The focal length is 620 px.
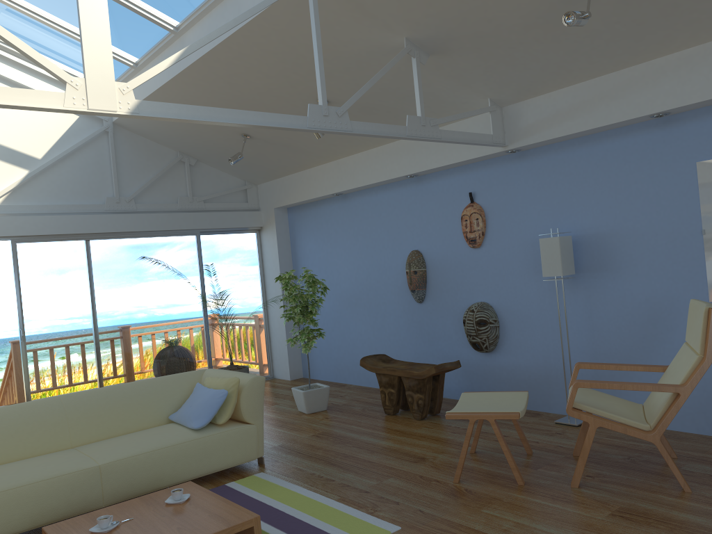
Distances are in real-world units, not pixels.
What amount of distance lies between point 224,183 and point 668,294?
5386 millimetres

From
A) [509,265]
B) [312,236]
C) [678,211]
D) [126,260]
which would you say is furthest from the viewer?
[312,236]

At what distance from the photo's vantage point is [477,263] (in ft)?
18.4

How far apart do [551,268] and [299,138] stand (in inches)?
118

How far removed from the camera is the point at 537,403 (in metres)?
5.23

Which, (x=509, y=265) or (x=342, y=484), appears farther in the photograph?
(x=509, y=265)

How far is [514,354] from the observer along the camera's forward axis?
5.38m

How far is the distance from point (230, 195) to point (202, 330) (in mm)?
1752

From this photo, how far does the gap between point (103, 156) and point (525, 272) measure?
4775 mm

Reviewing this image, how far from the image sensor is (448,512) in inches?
132

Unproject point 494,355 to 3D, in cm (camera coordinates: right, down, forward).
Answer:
(125, 80, 555)

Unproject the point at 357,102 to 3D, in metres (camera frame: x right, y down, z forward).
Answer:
(0.02, -1.45, 5.43)

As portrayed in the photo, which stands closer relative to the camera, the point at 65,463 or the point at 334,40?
the point at 65,463

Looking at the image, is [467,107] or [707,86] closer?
[707,86]

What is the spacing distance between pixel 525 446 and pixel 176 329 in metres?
4.57

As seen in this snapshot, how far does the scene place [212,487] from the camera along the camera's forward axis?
409 cm

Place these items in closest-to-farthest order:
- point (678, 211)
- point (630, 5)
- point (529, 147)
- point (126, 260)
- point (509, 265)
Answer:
point (630, 5) → point (678, 211) → point (529, 147) → point (509, 265) → point (126, 260)

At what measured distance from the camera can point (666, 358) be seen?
4.37 meters

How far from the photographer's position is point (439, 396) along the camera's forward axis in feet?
17.6

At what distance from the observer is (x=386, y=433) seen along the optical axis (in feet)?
16.4

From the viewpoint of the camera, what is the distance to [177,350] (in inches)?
288

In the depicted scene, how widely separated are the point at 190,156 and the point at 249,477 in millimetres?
4543

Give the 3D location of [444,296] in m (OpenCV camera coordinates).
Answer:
(0.86, 0.29, 5.96)
